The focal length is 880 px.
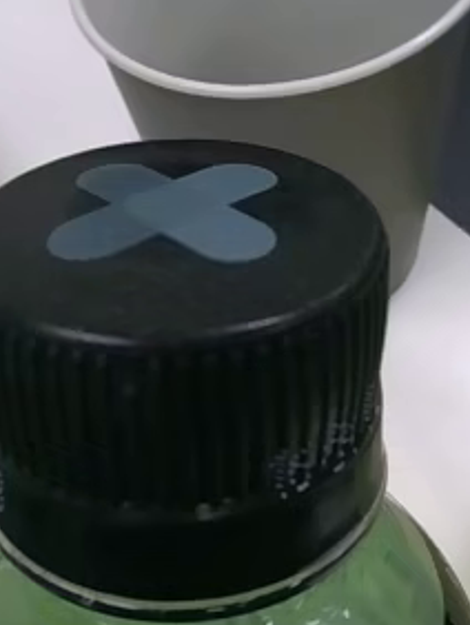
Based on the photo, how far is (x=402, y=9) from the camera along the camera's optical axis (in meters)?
0.540

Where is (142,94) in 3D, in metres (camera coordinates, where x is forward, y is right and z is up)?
(0.422, -0.044, 0.103)

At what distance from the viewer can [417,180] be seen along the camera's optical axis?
49.5 cm

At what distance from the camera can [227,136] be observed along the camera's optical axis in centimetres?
41.3

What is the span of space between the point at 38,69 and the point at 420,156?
41.7 cm

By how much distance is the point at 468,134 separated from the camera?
161.6cm

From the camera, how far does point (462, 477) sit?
51.2cm

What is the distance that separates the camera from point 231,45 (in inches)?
22.90

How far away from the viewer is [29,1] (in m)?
0.823

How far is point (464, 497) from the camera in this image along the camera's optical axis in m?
0.504

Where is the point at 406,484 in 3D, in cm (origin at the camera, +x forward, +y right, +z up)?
(51.4, 10.1, -10.2)

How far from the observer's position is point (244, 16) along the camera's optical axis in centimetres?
57.3

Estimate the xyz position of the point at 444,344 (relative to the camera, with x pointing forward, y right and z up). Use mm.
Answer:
(564, 134, -21)
